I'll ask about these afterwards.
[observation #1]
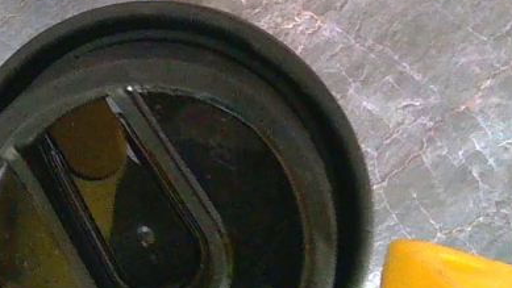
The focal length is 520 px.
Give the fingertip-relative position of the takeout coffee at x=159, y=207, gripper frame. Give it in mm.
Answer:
left: 5, then up: 8, then forward: 6
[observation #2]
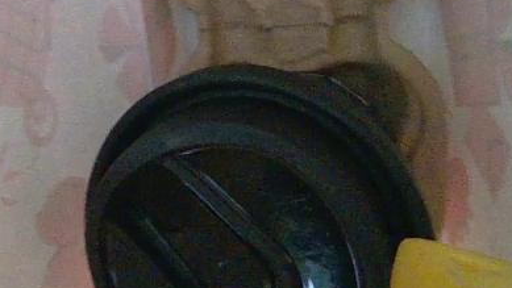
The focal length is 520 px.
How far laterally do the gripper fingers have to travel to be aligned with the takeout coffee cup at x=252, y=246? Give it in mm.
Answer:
right: 16
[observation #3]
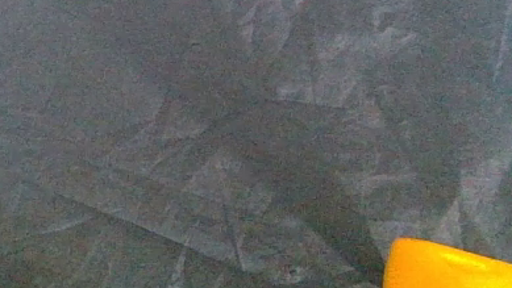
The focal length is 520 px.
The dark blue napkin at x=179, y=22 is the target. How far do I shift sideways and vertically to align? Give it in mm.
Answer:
left: 1, then up: 37
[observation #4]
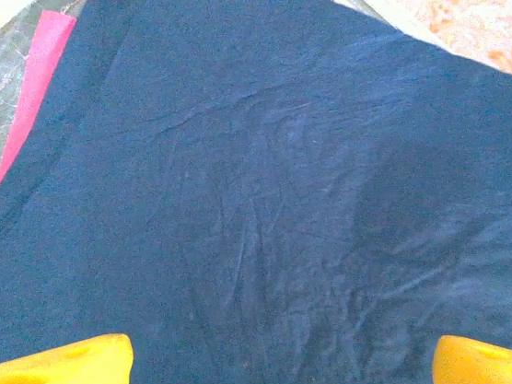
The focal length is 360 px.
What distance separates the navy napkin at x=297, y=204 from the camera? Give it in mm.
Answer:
123
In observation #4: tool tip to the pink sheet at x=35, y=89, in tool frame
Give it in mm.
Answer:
left: 102, then up: 56, then forward: 87
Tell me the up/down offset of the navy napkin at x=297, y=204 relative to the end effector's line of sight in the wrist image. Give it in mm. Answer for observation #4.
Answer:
up: 23
